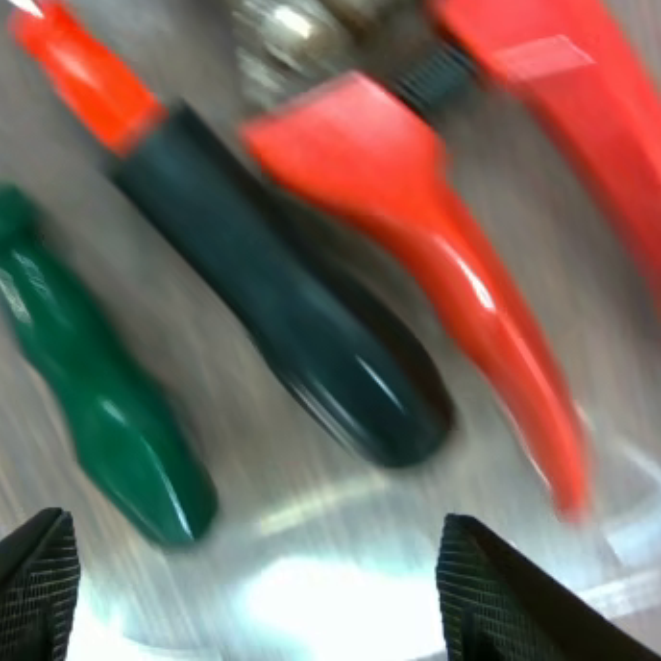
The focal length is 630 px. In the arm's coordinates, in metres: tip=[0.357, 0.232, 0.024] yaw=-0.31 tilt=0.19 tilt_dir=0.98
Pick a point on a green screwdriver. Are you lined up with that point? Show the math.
Green screwdriver: pixel (139, 462)
Where the gripper would land: (246, 440)
Gap right in the picture ≈ -0.021 m
Gap up in the picture ≈ 0.003 m
Picture right, in the arm's axes = (cos(yaw), sin(yaw)) = (cos(-0.31), sin(-0.31)) = (0.952, -0.305)
Picture up, in the arm's axes = (-sin(yaw), cos(yaw)) = (0.305, 0.952)
Move = gap right × picture right + gap up × picture up = -0.021 × (0.952, -0.305) + 0.003 × (0.305, 0.952) = (-0.019, 0.009) m
New position = tip + move = (0.357, 0.232) + (-0.019, 0.009) = (0.338, 0.241) m
Length of the move = √((-0.019)² + 0.009²) = 0.021 m
Lined up (within 0.02 m)? 0.021 ≥ 0.02, so no
